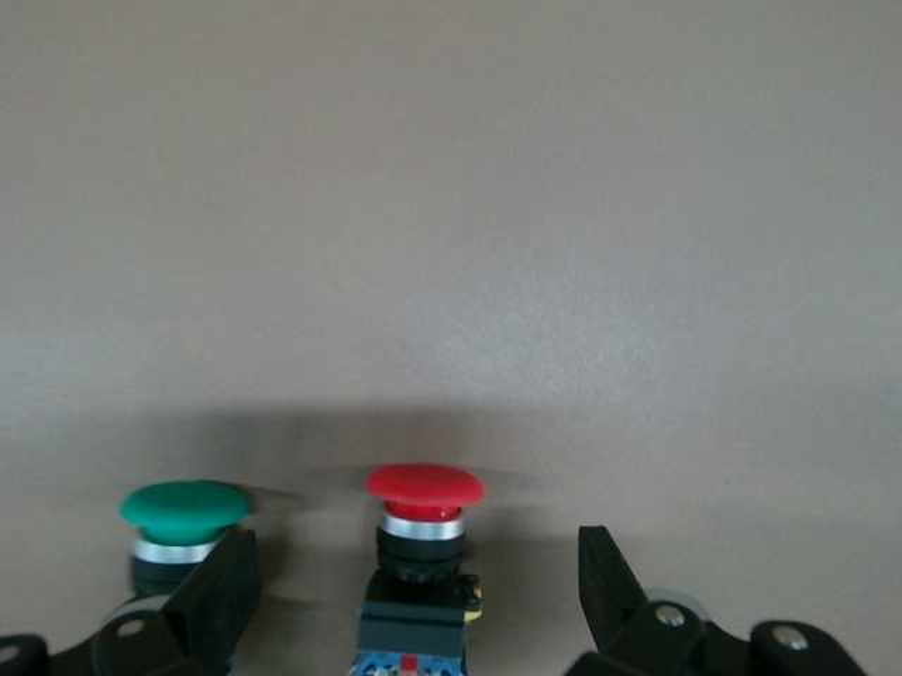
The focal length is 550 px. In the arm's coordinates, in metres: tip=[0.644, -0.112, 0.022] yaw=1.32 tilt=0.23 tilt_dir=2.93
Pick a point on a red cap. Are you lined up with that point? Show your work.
Red cap: pixel (420, 492)
Spot straight below the gripper: (420, 529)
Gap right in the image ≈ 0.000 m
Gap up in the image ≈ 0.011 m
Image right, in the arm's axes = (cos(yaw), sin(yaw)) = (cos(1.32), sin(1.32)) = (0.248, 0.969)
Image up, in the arm's axes = (-sin(yaw), cos(yaw)) = (-0.969, 0.248)
Move = gap right × image right + gap up × image up = 0.000 × (0.248, 0.969) + 0.011 × (-0.969, 0.248) = (-0.011, 0.003) m
New position = tip + move = (0.644, -0.112) + (-0.011, 0.003) = (0.633, -0.109) m
Distance to move = √((-0.011)² + 0.003²) = 0.011 m
Lined up (within 0.02 m)? 0.011 < 0.02, so yes
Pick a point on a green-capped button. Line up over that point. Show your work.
Green-capped button: pixel (176, 513)
Spot straight below the gripper: (420, 529)
Gap right in the image ≈ -0.079 m
Gap up in the image ≈ 0.006 m
Image right, in the arm's axes = (cos(yaw), sin(yaw)) = (cos(1.32), sin(1.32)) = (0.248, 0.969)
Image up, in the arm's axes = (-sin(yaw), cos(yaw)) = (-0.969, 0.248)
Move = gap right × image right + gap up × image up = -0.079 × (0.248, 0.969) + 0.006 × (-0.969, 0.248) = (-0.025, -0.075) m
New position = tip + move = (0.644, -0.112) + (-0.025, -0.075) = (0.619, -0.187) m
Distance to move = √((-0.025)² + (-0.075)²) = 0.079 m
Already lined up (within 0.02 m)? 0.079 ≥ 0.02, so no
